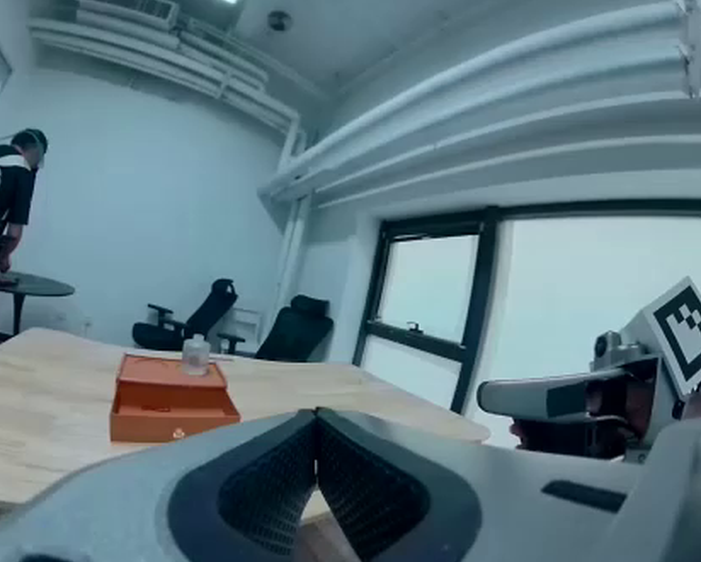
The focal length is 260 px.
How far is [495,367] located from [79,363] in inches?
70.45

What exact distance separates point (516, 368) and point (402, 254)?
1.14 m

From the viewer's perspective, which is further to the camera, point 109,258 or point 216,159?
point 216,159

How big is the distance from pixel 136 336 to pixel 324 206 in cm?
200.9

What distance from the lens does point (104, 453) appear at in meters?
0.24

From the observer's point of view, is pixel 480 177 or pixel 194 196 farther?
pixel 194 196

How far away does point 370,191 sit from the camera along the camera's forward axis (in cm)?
198.2

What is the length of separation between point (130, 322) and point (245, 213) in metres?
1.54

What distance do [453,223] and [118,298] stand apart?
2726 mm

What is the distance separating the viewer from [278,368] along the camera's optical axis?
95.2cm

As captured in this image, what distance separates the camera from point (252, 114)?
216.7 cm

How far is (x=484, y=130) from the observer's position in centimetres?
114.0

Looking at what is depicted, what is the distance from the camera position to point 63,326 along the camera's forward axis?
1.35 metres

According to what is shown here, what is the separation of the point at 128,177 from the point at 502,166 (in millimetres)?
2767

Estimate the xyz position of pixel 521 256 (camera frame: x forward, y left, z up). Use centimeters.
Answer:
(138.3, -98.1, 13.9)

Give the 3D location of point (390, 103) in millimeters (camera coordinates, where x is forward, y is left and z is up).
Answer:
(1150, -226, 880)

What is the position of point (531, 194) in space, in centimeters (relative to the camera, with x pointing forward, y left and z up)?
(124.3, -97.9, 44.9)

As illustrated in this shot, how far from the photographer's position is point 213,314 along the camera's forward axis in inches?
76.15

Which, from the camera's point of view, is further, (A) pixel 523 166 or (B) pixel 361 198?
(B) pixel 361 198

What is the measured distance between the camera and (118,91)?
1450 mm

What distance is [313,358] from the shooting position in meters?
1.99
